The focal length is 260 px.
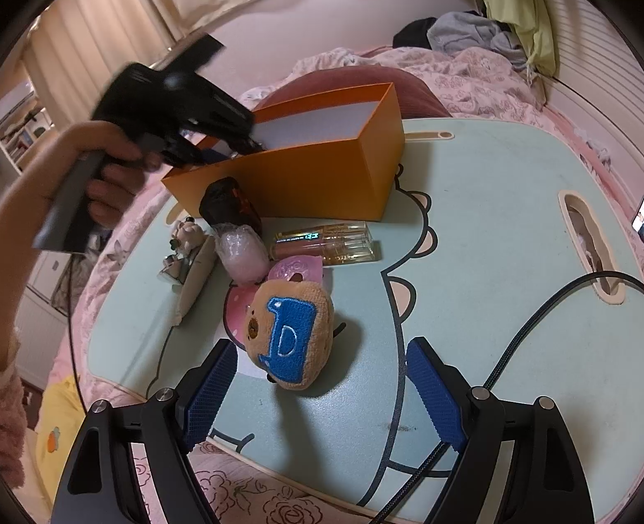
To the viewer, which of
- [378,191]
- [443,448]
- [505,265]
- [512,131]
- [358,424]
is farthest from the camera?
[512,131]

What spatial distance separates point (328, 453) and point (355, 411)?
1.03 inches

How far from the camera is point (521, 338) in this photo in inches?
3.86

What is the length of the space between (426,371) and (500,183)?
6.61 inches

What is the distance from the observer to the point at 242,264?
16.4 centimetres

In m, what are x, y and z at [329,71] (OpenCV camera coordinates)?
(0.012, -0.289, 0.307)

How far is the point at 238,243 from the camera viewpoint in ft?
0.528

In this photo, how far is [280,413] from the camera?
0.118m

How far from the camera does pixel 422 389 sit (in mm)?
87

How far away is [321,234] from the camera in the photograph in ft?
0.541

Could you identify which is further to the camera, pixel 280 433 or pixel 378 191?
pixel 378 191

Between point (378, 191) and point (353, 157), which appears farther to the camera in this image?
point (378, 191)

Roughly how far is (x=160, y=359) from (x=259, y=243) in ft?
0.430

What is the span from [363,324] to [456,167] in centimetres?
15.9

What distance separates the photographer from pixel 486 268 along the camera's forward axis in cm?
12.9

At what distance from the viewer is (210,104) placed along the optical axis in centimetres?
14.1

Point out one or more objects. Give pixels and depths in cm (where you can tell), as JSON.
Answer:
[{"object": "pink round case", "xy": [296, 270], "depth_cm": 15.9}, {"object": "small figurine", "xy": [184, 243], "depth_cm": 21.8}, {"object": "black braided cable", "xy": [516, 343]}, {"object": "pale green cartoon-printed worktop", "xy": [507, 239], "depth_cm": 13.4}]

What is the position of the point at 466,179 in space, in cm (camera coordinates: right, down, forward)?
(11.8, -6.9, 17.7)
